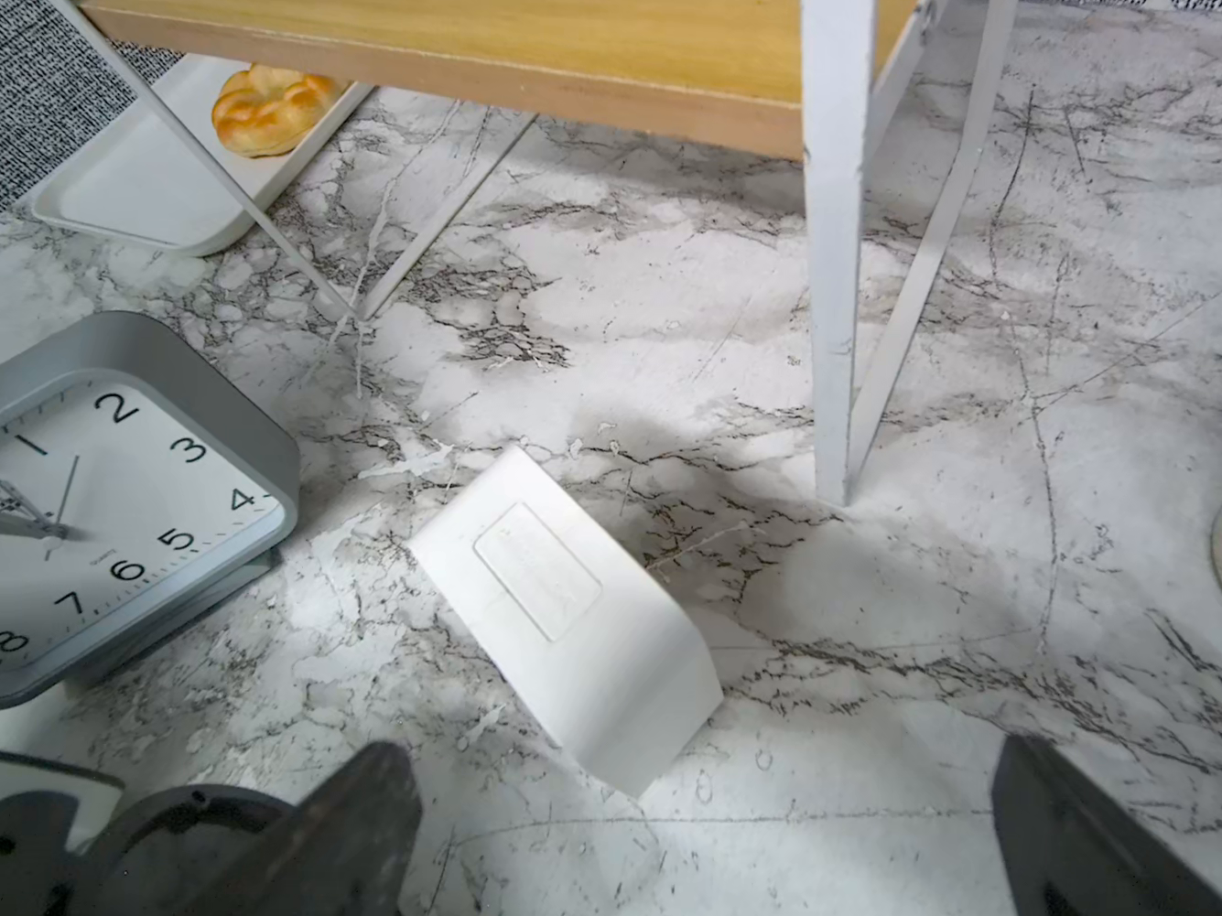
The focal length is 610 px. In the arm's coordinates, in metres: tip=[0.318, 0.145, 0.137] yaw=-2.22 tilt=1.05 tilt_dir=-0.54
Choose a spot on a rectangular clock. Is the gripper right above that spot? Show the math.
Rectangular clock: at (132, 488)
Where the gripper would land: (774, 826)
Gap right in the image ~ -0.225 m
Gap up in the image ~ 0.094 m
Image right, in the arm's axes = (cos(yaw), sin(yaw)) = (cos(-2.22), sin(-2.22)) = (-0.605, -0.797)
Image up, in the arm's axes = (-sin(yaw), cos(yaw)) = (0.797, -0.605)
Move = gap right * image right + gap up * image up = -0.225 * (-0.605, -0.797) + 0.094 * (0.797, -0.605) = (0.211, 0.122) m
Target = tip + move = (0.318, 0.145) + (0.211, 0.122) = (0.529, 0.267) m
Length of the move = sqrt(0.211**2 + 0.122**2) = 0.244 m
Lined up (within 0.02 m)? 0.244 >= 0.02, so no
